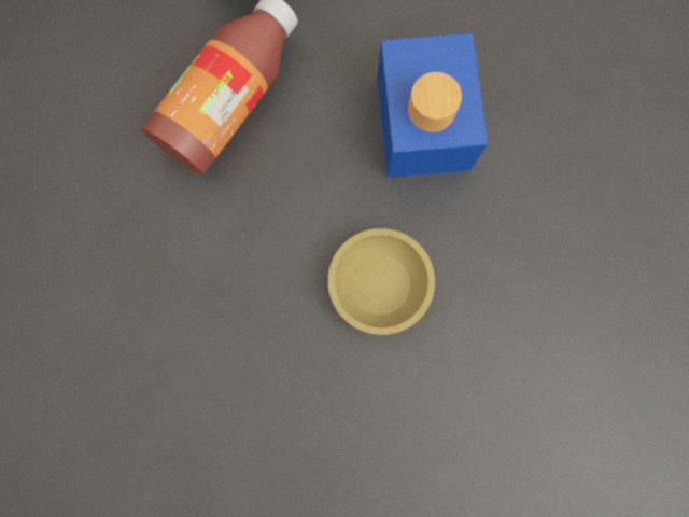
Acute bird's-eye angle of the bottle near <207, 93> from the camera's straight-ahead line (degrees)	35
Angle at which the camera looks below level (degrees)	80
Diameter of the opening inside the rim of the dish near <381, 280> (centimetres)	6
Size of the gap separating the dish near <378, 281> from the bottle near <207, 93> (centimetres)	11
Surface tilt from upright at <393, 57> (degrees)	90
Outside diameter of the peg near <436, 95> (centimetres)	3
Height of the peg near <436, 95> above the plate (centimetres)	2
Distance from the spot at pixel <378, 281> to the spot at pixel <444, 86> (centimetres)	14
